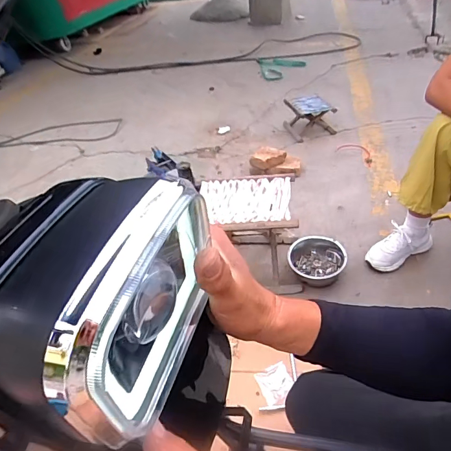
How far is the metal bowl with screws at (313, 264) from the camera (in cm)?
120.6
